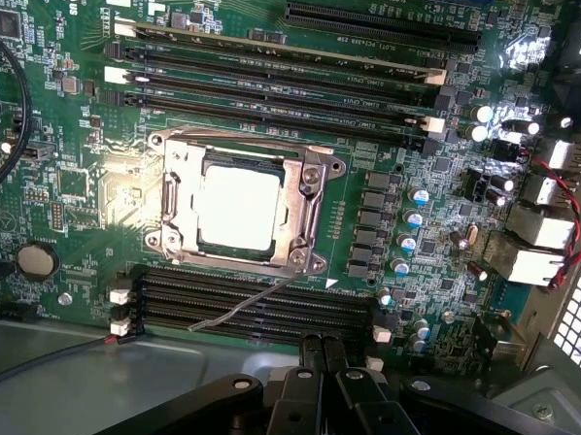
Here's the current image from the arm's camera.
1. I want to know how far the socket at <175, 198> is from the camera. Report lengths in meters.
0.204
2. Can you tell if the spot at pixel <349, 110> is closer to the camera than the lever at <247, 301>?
Yes
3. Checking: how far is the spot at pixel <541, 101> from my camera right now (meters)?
0.191
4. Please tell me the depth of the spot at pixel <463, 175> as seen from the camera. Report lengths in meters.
0.203
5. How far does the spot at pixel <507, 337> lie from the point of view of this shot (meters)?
0.208
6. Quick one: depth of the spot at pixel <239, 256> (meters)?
0.215
